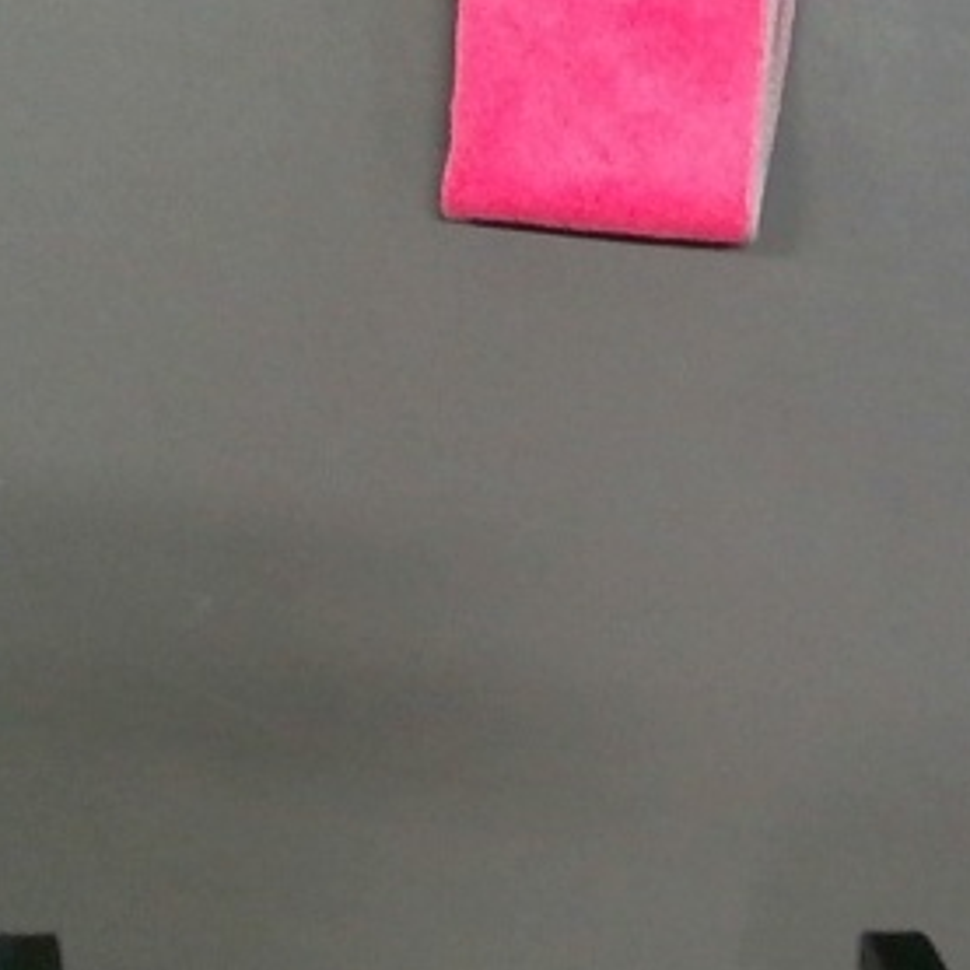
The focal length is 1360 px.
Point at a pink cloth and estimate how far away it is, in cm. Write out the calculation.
Pixel: (621, 43)
Edge pixels: (456, 55), (777, 80)
Size in pixels = √((777 − 456)² + (80 − 55)²) = 322 px
Physical size ≈ 11.9 cm
Distance from the camera = focal length × physical size ÷ size in pixels = 1360 × 11.9 ÷ 322 = 50.3 cm
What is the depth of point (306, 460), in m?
0.562
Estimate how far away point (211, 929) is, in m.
0.613
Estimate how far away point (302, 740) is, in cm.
58.9
